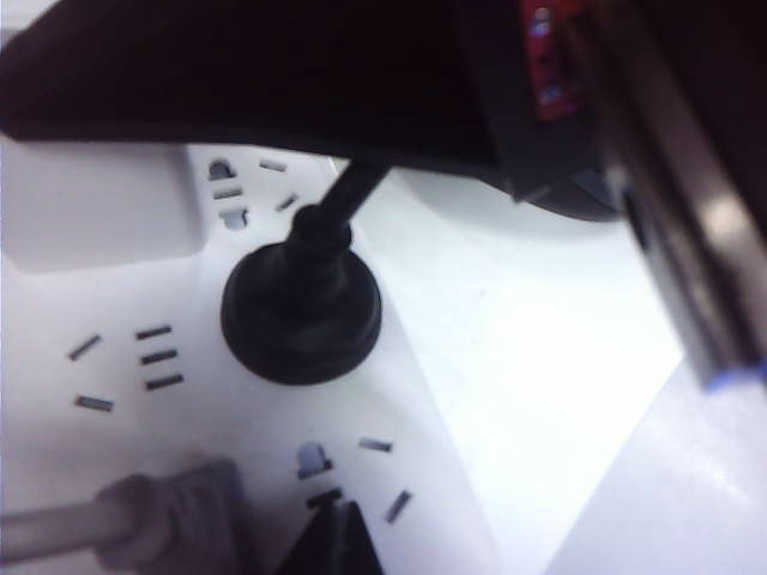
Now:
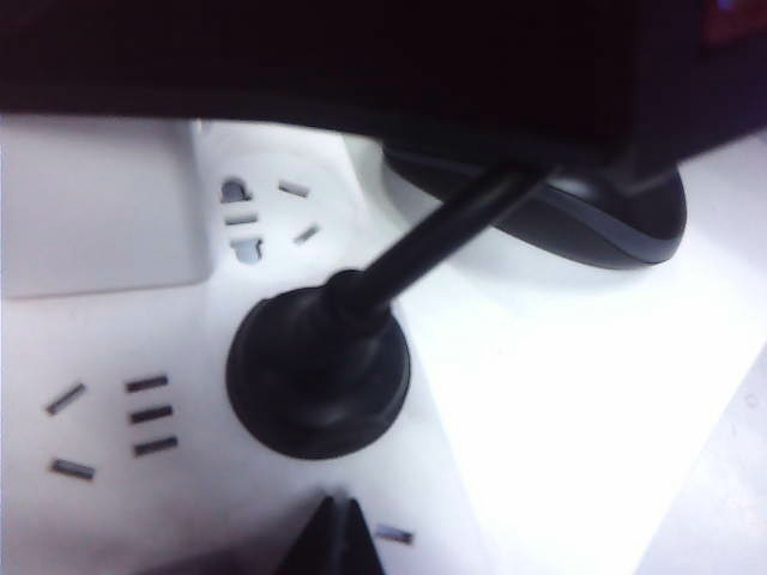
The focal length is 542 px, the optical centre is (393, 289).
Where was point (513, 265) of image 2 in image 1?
[490, 230]
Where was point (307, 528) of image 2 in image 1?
on the gripper
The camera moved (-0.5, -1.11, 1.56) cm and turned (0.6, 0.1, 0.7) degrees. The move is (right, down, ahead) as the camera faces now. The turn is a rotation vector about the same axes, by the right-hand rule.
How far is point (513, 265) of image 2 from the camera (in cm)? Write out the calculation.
Match in image 1: (490, 230)
Lens distortion: small
Without the rotation = (490, 230) rotated by (-0.6, -0.1, -0.7) degrees = (488, 235)
Disparity in y = 235 - 265 = -30 px
Pixels from centre = 235 - 289 = -54 px
Depth = (focal length * move down - pixels from centre * move ahead) / disparity = (542 * (-1.11) - (-54) * 1.56) / (-30) = (-601.62 - (-84.24)) / (-30) = -517.38 / (-30) = 17.2 cm
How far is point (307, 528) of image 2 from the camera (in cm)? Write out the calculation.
Match in image 1: it moves with the camera, so can't triangulate
Estimated depth: about 8.7 cm
